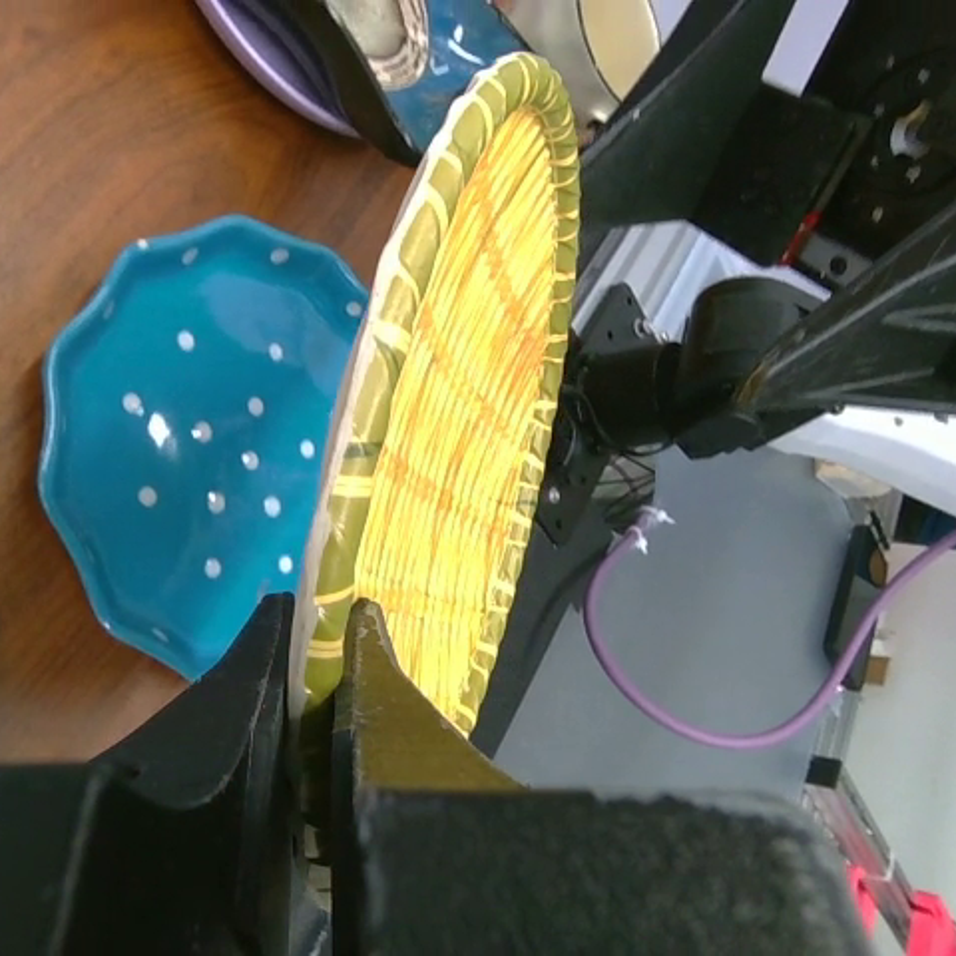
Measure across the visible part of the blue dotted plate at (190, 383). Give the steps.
Actual size ≈ 17.5 cm
Edge pixels: (129, 642), (234, 217)
Size in the image = √((234 − 129)² + (642 − 217)²) = 438 px
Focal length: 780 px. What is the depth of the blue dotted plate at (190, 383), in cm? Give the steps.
Distance from the camera = focal length × actual size ÷ size in the image = 780 × 17.5 ÷ 438 = 31.2 cm
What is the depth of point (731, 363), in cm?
39.9
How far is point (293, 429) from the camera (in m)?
0.354
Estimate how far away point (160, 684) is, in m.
0.314
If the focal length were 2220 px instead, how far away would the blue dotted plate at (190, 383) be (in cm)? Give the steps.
Distance from the camera = focal length × actual size ÷ size in the image = 2220 × 17.5 ÷ 438 = 88.7 cm
